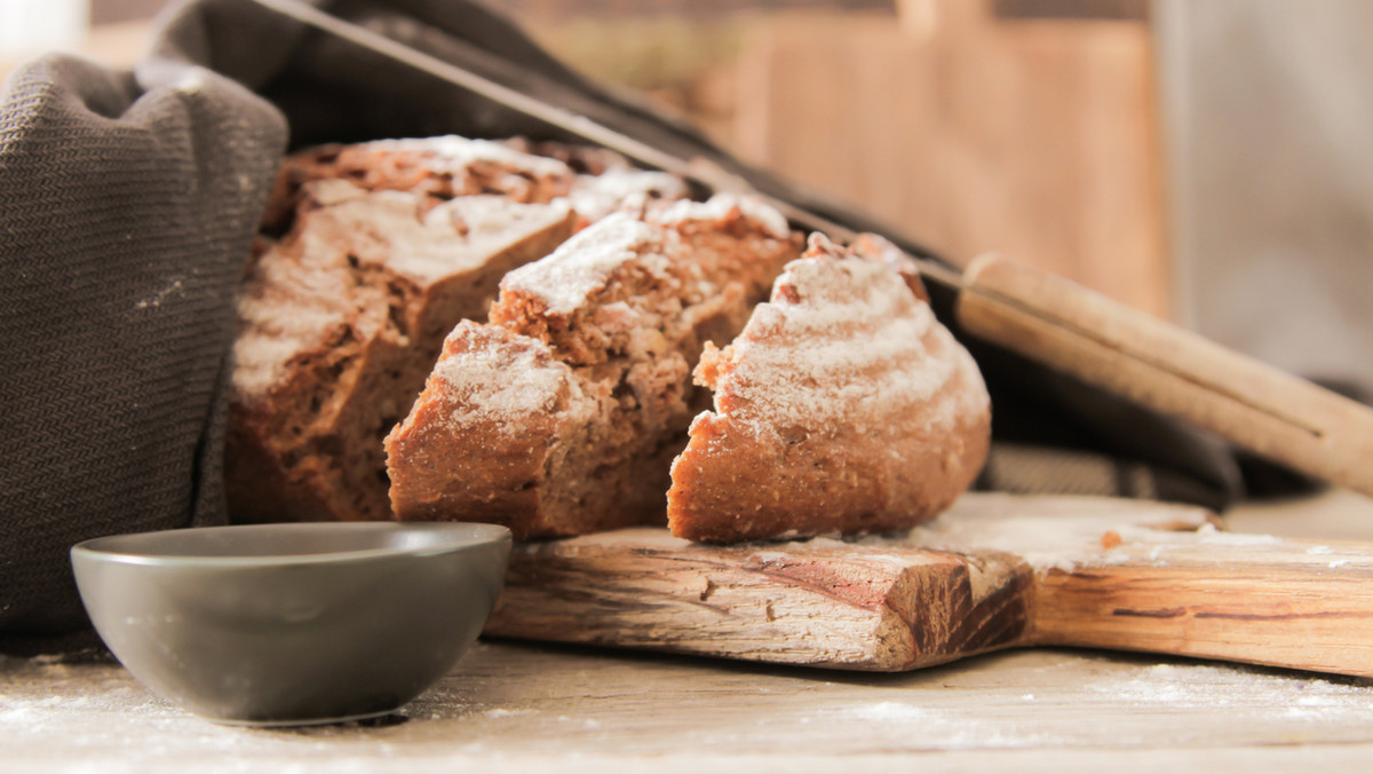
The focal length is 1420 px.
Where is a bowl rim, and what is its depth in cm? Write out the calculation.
Location: (286, 559)
Opposite edges: (71, 554), (508, 534)
Size in the image = sqrt((508 - 71)**2 + (554 - 534)**2) = 437 px
Physical size ~ 11.8 cm
Distance = focal length * physical size / size in the image = 1420 * 11.8 / 437 = 38.3 cm
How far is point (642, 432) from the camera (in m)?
0.482
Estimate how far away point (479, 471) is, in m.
0.439
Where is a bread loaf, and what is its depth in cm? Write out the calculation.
Location: (382, 299)
Opposite edges: (229, 505), (547, 145)
Size in the image = sqrt((547 - 229)**2 + (505 - 145)**2) = 480 px
Physical size ~ 17.1 cm
Distance = focal length * physical size / size in the image = 1420 * 17.1 / 480 = 50.6 cm
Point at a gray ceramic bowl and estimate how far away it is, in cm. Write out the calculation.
Location: (294, 614)
Opposite edges: (92, 617), (492, 605)
Size in the image = sqrt((492 - 92)**2 + (617 - 605)**2) = 400 px
Physical size ~ 10.3 cm
Distance = focal length * physical size / size in the image = 1420 * 10.3 / 400 = 36.6 cm
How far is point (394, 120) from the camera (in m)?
0.644
